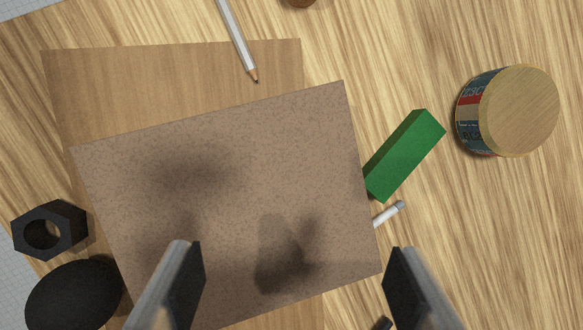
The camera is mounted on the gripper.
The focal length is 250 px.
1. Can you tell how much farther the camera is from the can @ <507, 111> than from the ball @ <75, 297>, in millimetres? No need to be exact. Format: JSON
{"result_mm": 53}
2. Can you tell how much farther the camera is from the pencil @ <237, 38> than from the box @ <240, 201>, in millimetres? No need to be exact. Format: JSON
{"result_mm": 49}
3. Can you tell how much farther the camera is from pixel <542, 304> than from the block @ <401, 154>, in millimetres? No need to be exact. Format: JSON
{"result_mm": 80}
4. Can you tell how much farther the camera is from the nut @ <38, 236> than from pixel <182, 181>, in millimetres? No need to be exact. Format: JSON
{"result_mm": 53}
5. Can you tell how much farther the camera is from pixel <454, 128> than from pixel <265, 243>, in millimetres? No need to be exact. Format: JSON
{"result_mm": 97}
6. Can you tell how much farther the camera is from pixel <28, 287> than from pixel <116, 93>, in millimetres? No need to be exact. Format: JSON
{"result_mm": 823}
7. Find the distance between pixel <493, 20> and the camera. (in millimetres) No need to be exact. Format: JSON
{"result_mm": 248}
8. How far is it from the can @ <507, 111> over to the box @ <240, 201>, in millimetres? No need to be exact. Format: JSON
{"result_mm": 245}
